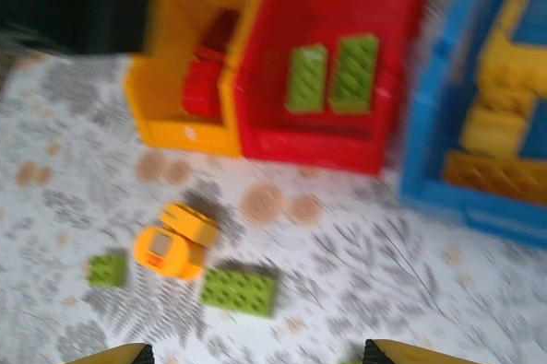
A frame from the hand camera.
<question>Horizontal direction for moving the green lego at (x=240, y=289) to the blue container at (x=436, y=184)? (left/right)
Return JSON.</question>
<answer>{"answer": "right"}</answer>
<question>in the photo, does the green lego at (x=240, y=289) have to go down or up to get to the blue container at (x=436, y=184)? Return JSON.</question>
<answer>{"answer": "up"}</answer>
